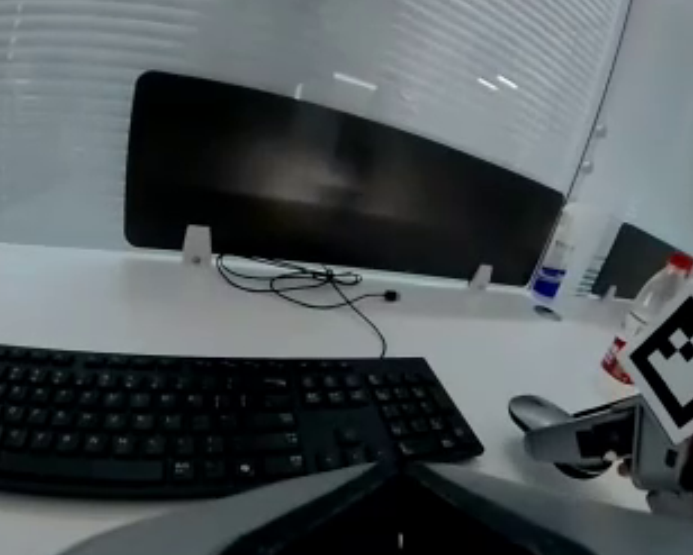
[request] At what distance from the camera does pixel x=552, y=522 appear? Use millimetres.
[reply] about 55 mm
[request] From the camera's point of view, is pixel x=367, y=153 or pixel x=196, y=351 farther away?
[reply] pixel x=367, y=153
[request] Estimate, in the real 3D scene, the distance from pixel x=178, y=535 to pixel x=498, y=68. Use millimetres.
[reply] about 718 mm
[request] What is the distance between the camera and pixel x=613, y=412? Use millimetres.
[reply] about 170 mm
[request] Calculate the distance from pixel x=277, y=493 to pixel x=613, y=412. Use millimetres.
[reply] about 213 mm
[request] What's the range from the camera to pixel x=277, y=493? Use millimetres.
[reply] about 79 mm
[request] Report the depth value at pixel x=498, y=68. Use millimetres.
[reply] about 534 mm
